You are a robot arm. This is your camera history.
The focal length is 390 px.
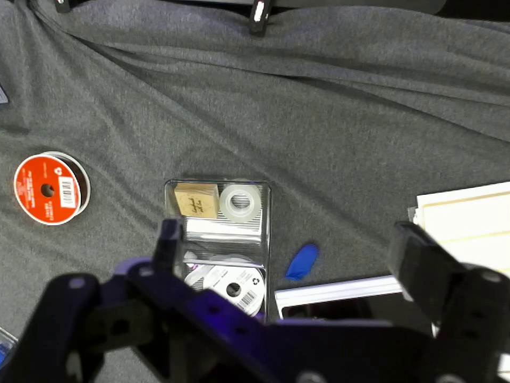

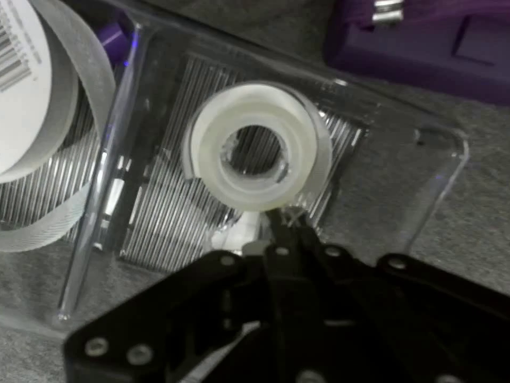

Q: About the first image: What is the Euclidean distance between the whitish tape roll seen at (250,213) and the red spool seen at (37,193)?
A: Just about 29 cm.
